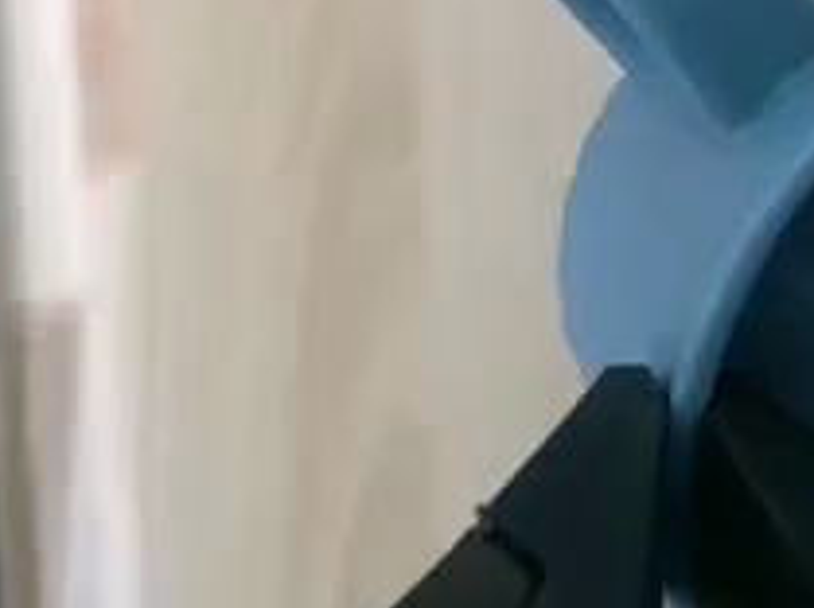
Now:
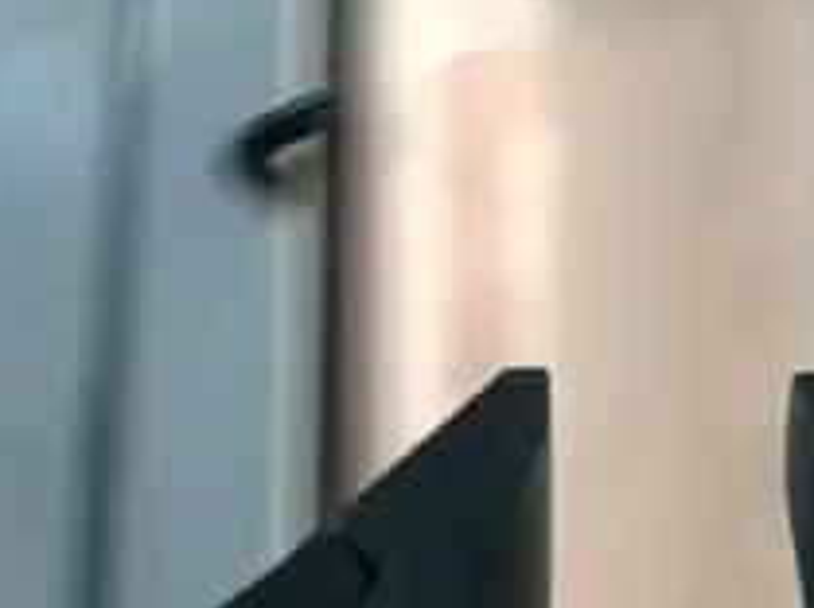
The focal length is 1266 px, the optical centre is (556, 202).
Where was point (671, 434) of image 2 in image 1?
[282, 65]
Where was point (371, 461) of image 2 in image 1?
out of view
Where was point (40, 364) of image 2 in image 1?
out of view
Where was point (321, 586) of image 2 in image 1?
on the gripper
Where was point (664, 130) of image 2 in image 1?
out of view
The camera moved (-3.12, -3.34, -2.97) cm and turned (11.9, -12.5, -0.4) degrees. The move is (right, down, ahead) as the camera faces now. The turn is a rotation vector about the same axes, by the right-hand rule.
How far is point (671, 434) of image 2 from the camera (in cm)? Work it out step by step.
Match in image 1: (282, 65)
Lens distortion: small
Without the rotation = (282, 65) rotated by (-11.9, 12.5, 0.4) degrees = (563, 329)
Parallax in x = 563 - 671 = -108 px
Pixels from centre = 563 - 556 = 7 px
Depth = (focal length * move right - pixels from centre * move ahead) / parallax = (1266 * (-3.12) - 7 * (-2.97)) / (-108) = (-3949.92 - (-20.79)) / (-108) = -3929.13 / (-108) = 36.4 cm
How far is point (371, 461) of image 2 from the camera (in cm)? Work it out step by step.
Match in image 1: out of view, so can't triangulate
Estimated depth ~ 59.8 cm
